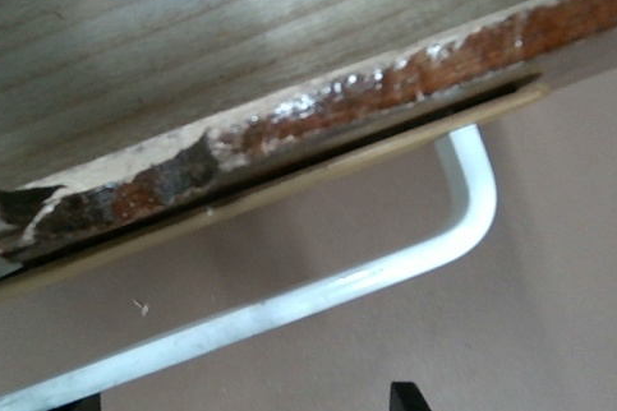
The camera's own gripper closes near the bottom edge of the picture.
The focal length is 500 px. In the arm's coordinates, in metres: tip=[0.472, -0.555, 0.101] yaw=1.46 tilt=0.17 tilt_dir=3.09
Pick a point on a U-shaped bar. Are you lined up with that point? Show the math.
U-shaped bar: at (245, 324)
Going straight down, the gripper lands at: (258, 349)
Gap right in the image ≈ 0.004 m
Gap up in the image ≈ 0.033 m
Image right, in the arm's axes = (cos(yaw), sin(yaw)) = (cos(1.46), sin(1.46)) = (0.111, 0.994)
Image up, in the arm's axes = (-sin(yaw), cos(yaw)) = (-0.994, 0.111)
Move = gap right × image right + gap up × image up = 0.004 × (0.111, 0.994) + 0.033 × (-0.994, 0.111) = (-0.032, 0.008) m
Goal = tip + move = (0.472, -0.555) + (-0.032, 0.008) = (0.440, -0.547) m
Distance to move = √((-0.032)² + 0.008²) = 0.033 m
Lined up (within 0.02 m)? 0.033 ≥ 0.02, so no
